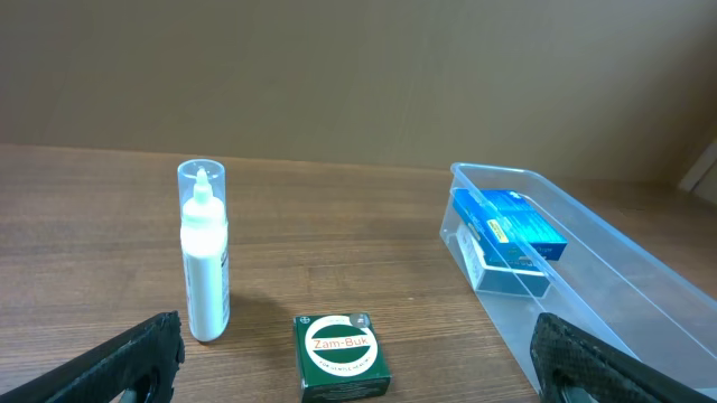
Pick right or left: where are the gripper jaws relative to the small green Zam-Buk box at column 344, row 374 in the photo?
A) right
B) left
A
Horizontally in the image, is the container at column 618, row 294 on the left or the right of the small green Zam-Buk box at column 344, row 374?
A) left
B) right
B
With respect to the picture, does the container at column 618, row 294 head down or up to reach the small green Zam-Buk box at column 344, row 374?
A) up
B) down
B
